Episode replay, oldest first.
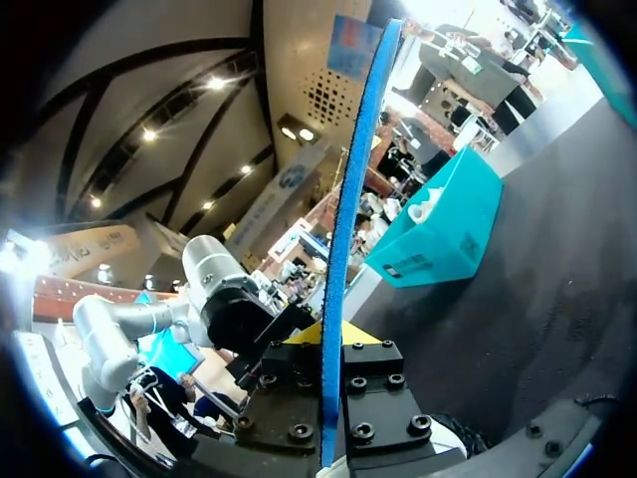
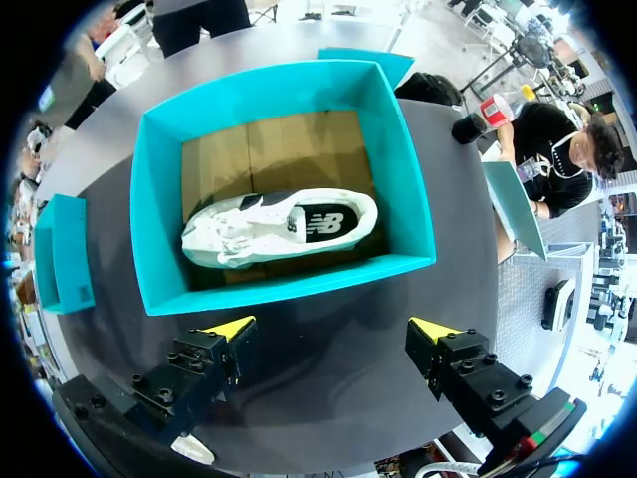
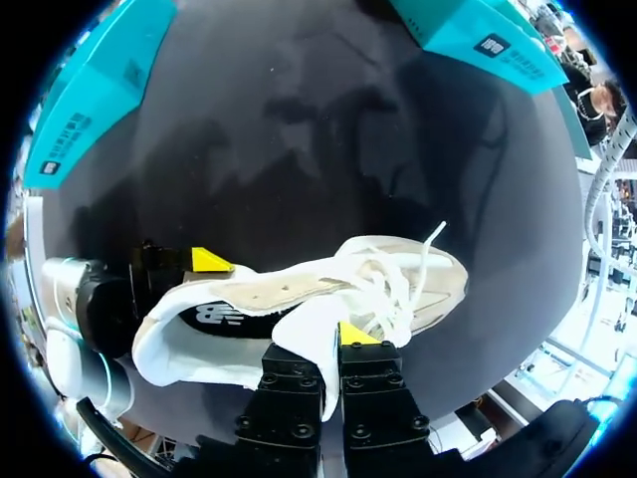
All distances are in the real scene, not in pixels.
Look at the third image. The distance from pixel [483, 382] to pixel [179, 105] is 2 ft.
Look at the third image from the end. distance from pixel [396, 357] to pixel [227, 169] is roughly 22 ft
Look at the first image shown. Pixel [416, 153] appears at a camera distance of 8 ft.
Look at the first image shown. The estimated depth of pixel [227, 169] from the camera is 18 ft.
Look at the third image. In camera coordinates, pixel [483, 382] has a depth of 1 ft.
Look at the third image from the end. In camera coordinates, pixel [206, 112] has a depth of 12 ft.
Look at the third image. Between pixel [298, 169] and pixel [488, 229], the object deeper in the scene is pixel [488, 229].
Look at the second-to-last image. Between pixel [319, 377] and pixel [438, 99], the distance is 4 ft.
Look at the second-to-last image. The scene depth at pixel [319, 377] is 1 ft.
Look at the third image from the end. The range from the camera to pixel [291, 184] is 22 ft.
